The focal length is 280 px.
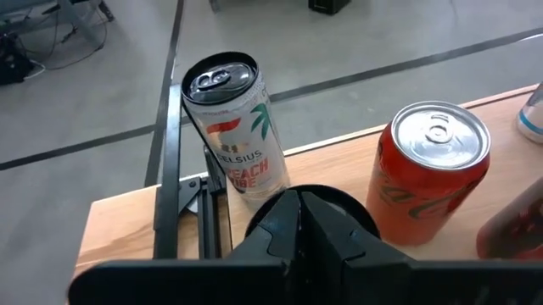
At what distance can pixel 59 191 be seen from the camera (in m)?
1.585

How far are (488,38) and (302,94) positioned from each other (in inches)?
47.50

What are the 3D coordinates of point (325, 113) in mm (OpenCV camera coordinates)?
(292, -239, 1563)

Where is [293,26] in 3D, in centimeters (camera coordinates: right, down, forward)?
(15.8, -101.2, 215.4)

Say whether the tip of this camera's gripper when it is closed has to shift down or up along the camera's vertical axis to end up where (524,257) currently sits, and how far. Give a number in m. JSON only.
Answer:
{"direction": "down", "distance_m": 0.046}

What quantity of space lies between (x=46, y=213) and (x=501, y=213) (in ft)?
6.418

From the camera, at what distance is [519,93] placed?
323mm

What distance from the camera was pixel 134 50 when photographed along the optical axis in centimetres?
241.7

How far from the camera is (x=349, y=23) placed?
204.6 centimetres

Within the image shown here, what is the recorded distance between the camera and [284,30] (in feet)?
7.074

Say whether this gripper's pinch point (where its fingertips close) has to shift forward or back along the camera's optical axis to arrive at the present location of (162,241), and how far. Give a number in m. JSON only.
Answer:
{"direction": "forward", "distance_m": 0.031}

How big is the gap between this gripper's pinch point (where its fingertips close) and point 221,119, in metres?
0.089

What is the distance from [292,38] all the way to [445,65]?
1.049 metres

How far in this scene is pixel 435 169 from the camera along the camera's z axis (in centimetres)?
15.2

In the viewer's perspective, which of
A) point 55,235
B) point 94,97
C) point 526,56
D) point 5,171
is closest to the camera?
point 55,235

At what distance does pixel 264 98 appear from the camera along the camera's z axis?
188 millimetres

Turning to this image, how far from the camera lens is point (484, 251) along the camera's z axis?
0.213 metres

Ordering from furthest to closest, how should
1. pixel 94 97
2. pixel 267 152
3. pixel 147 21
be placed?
1. pixel 147 21
2. pixel 94 97
3. pixel 267 152

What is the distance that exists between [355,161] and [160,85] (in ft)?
6.630

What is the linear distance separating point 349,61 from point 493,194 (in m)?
1.691

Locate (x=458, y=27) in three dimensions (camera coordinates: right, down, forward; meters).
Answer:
(1.224, -0.846, 1.800)

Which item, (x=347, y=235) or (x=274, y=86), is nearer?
(x=347, y=235)

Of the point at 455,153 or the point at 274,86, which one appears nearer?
the point at 455,153

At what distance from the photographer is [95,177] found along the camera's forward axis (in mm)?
1598

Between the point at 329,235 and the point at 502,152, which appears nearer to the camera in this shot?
the point at 329,235

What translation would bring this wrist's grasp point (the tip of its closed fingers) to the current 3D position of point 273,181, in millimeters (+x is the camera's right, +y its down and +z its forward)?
(-10, 5, 137)

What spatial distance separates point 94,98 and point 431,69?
2.355 m
